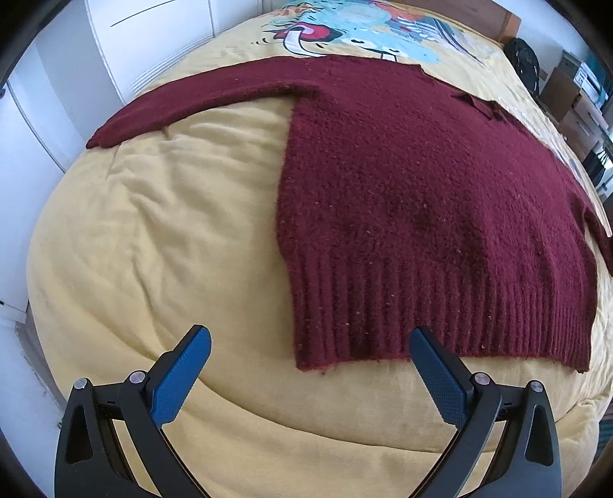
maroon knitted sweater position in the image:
(422, 199)
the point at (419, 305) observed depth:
15.4 cm
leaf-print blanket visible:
no
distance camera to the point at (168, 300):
16.4 cm
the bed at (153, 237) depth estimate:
18.4 cm
